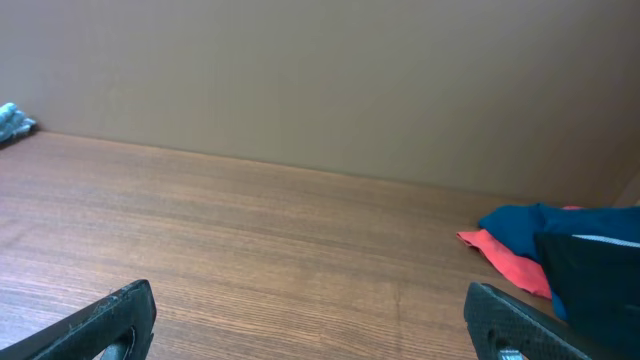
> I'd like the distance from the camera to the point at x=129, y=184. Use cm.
Its depth is about 50.4 centimetres.
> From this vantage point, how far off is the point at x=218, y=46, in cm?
Estimated at 53.5 centimetres.
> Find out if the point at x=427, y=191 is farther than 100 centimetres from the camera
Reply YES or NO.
NO
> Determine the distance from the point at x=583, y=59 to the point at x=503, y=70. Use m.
Looks like 0.109 metres.
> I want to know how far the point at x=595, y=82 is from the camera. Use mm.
485 millimetres or so.
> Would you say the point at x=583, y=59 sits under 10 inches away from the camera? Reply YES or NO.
NO
